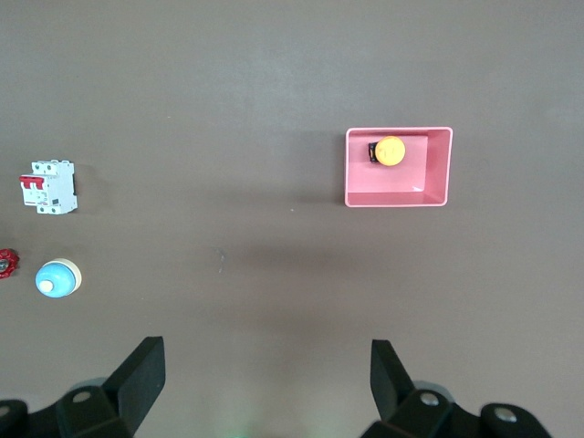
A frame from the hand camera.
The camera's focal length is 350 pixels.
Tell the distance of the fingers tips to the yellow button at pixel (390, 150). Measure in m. 0.368 m
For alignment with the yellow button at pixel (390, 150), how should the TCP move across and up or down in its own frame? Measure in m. 0.141 m to the right / 0.117 m up
